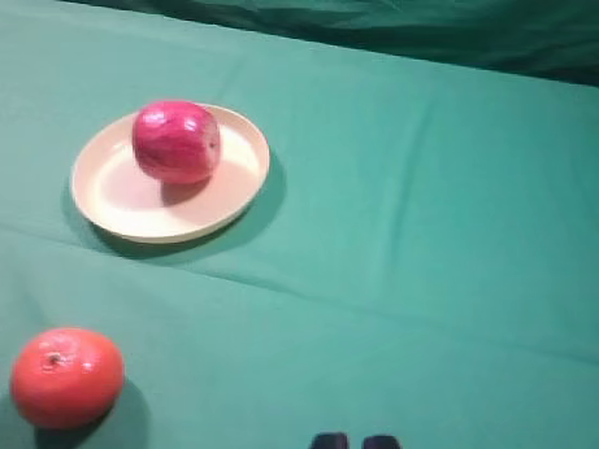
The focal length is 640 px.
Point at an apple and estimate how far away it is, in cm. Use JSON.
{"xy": [66, 379], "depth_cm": 44.9}
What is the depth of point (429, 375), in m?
0.50
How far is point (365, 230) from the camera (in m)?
0.59
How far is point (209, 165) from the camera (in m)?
0.60
